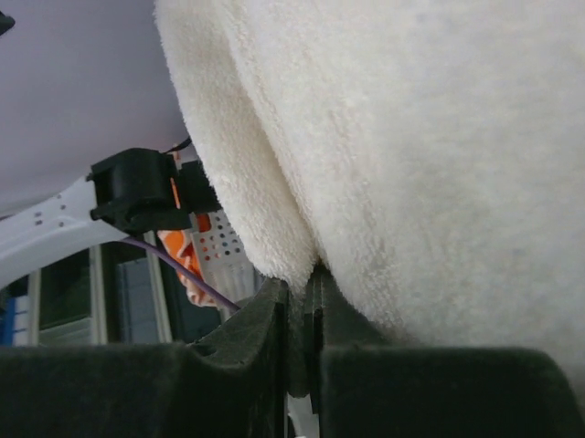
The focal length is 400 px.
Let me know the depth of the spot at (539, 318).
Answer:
Approx. 70 millimeters
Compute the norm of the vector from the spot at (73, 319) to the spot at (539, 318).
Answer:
Approx. 2708 millimeters
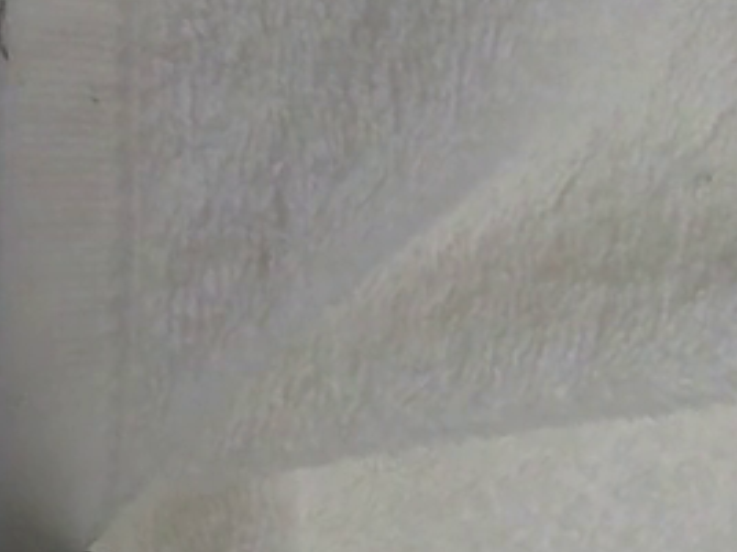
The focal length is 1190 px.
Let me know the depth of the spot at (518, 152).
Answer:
Approx. 174 millimeters
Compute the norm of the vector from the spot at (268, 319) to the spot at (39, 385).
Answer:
Approx. 34 millimeters
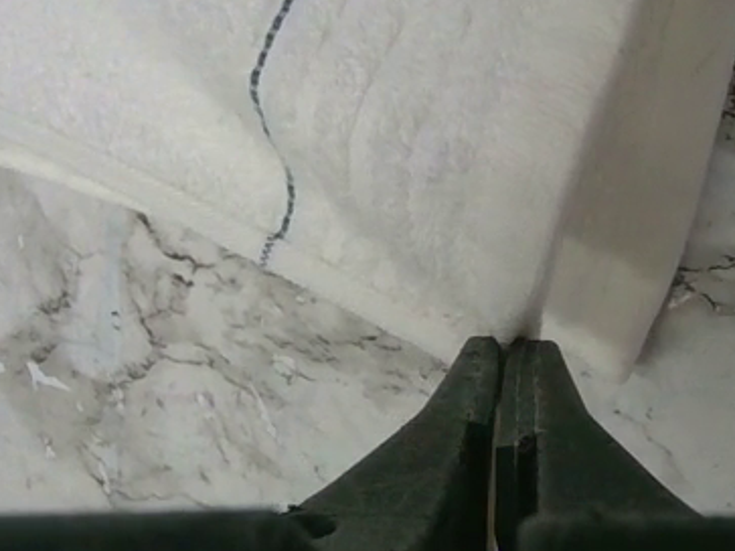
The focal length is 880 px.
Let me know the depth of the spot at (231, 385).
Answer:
Approx. 260 millimeters
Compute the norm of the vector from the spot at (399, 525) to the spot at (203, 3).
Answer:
Approx. 174 millimeters
